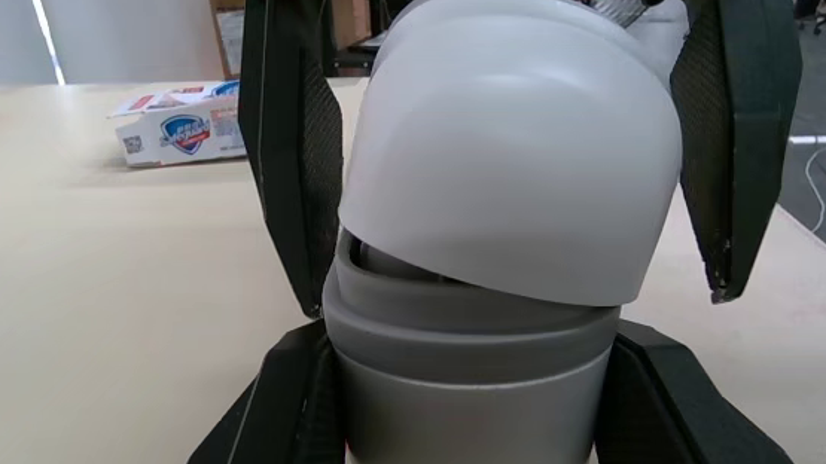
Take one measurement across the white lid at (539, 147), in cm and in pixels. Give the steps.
Real size: about 3.9 cm
Endpoints: (367, 95), (673, 188)
Apparent size = sqrt((673 - 367)^2 + (188 - 95)^2) = 320 px
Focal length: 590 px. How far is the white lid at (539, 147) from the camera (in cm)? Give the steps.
Distance = focal length * real size / apparent size = 590 * 3.9 / 320 = 7.2 cm
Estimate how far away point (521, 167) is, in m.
0.066
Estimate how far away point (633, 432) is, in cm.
7.5
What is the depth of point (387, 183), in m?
0.069
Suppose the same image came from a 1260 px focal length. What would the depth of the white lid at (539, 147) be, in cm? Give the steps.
Distance = focal length * real size / apparent size = 1260 * 3.9 / 320 = 15.4 cm
